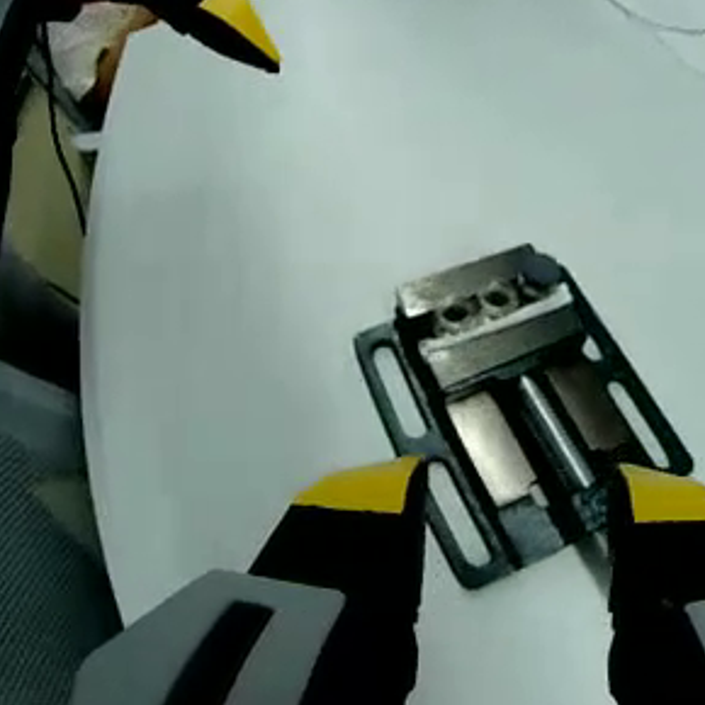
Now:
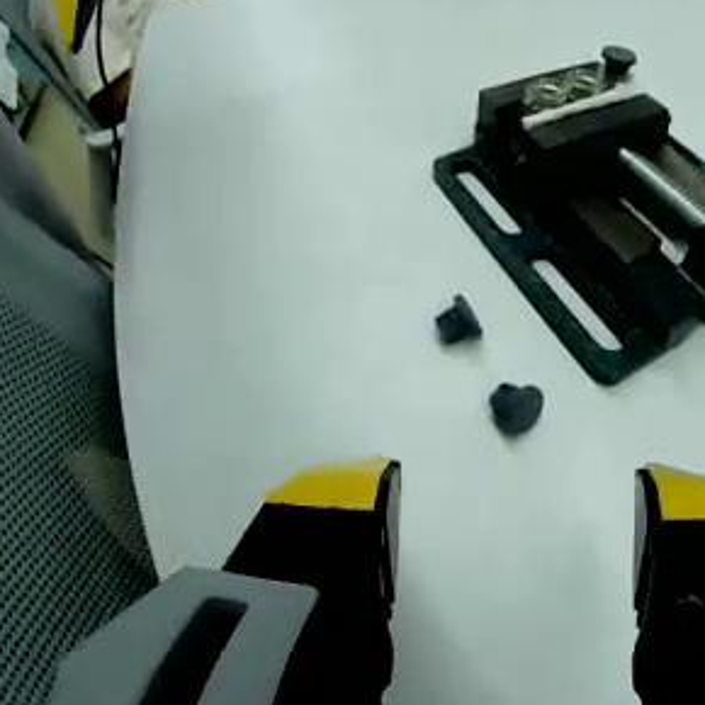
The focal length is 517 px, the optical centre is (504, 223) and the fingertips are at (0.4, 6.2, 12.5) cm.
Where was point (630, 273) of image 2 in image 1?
[499, 516]
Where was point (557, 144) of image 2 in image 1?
[453, 382]
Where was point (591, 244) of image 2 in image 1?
[474, 476]
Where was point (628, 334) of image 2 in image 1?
[495, 554]
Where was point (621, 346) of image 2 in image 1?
[486, 562]
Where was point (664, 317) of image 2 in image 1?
[523, 555]
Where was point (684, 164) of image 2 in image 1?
[591, 382]
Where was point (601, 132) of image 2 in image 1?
[501, 365]
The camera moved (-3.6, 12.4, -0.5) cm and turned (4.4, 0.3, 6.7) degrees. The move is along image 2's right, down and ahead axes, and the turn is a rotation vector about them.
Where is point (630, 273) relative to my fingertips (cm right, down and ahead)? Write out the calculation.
Same point in image 1: (499, 516)
Lens distortion: too large to triangulate
Estimated depth: about 19.7 cm
Right of the camera = (x - centre x) * depth / focal length = (630 - 504) * 19.7 / 517 = 4.8 cm
Down from the camera = (y - centre y) * depth / focal length = (273 - 223) * 19.7 / 517 = 1.9 cm
From the fingertips = (right, down, depth) - fingertips = (4.8, 1.9, 19.7) - (0.4, 6.2, 12.5) = (4.4, -4.3, 7.2) cm
Between the fingers? no
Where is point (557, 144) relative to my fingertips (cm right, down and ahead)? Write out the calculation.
Same point in image 1: (453, 382)
Lens distortion: small
Corrected for the turn = (453, 382) rotated by (-4.4, -0.3, -6.7) degrees = (471, 432)
Parallax in y = 432 - 144 = 288 px
Pixels from centre = 432 - 223 = 209 px
Depth = (focal length * move down - pixels from centre * move ahead) / parallax = (517 * 12.4 - 209 * (-0.5)) / 288 = (6410.8 - (-104.5)) / 288 = 6515.3 / 288 = 22.6 cm
Right of the camera = (x - centre x) * depth / focal length = (557 - 504) * 22.6 / 517 = 2.3 cm
Down from the camera = (y - centre y) * depth / focal length = (144 - 223) * 22.6 / 517 = -3.5 cm
From the fingertips = (right, down, depth) - fingertips = (2.3, -3.5, 22.6) - (0.4, 6.2, 12.5) = (1.9, -9.7, 10.1) cm
Between the fingers? no
